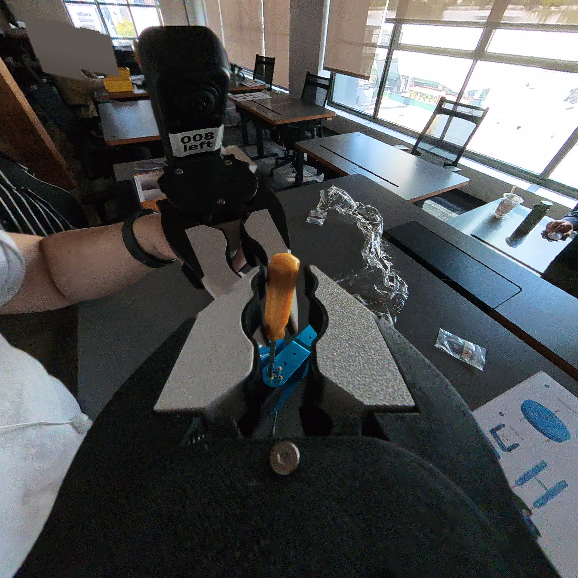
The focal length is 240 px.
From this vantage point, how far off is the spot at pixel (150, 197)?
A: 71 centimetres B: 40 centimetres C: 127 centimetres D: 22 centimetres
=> C
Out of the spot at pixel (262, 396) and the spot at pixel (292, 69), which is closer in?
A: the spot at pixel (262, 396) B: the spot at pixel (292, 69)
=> A
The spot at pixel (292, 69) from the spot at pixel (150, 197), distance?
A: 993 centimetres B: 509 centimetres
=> B
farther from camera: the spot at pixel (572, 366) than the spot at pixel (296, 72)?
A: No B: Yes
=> A
